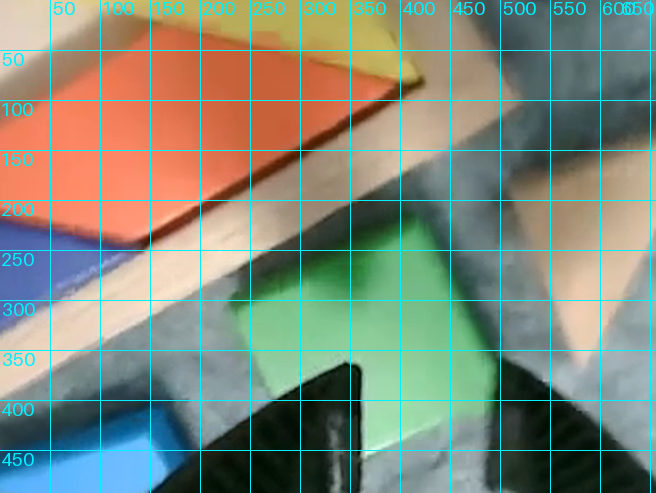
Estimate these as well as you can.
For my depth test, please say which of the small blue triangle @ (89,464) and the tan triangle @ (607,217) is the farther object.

the small blue triangle

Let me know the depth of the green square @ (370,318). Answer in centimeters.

13.6 cm

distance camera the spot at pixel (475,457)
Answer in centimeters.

15.4 cm

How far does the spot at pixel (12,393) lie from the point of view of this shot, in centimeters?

15.4 cm

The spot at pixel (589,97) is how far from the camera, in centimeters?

13.1 cm

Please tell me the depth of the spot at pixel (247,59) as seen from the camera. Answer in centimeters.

12.3 cm

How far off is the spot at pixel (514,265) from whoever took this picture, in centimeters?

14.1 cm

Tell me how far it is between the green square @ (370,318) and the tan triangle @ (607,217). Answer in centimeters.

4.2 cm

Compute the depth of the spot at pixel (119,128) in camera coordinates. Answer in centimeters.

12.7 cm

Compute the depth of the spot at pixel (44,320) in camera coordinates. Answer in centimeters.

13.9 cm

